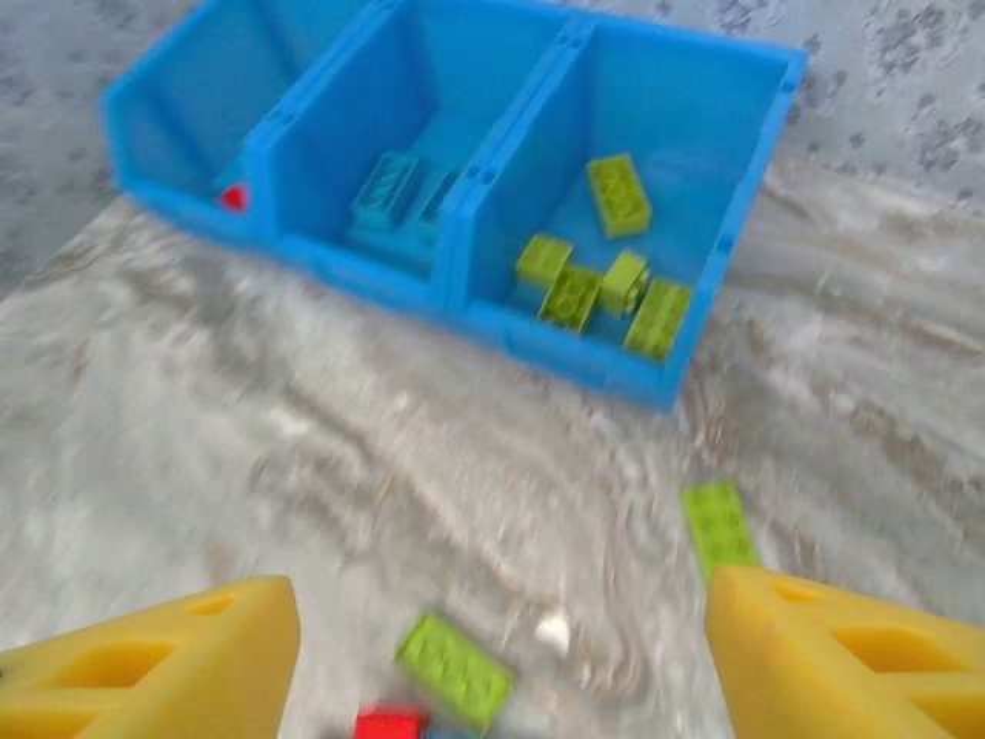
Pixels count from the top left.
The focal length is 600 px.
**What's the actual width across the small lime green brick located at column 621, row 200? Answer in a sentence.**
A gripper closing on the small lime green brick located at column 621, row 200 needs an opening of about 1.4 in.

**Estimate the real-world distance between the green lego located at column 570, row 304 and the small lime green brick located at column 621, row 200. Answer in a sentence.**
The 3D distance between the green lego located at column 570, row 304 and the small lime green brick located at column 621, row 200 comes to 3.9 in.

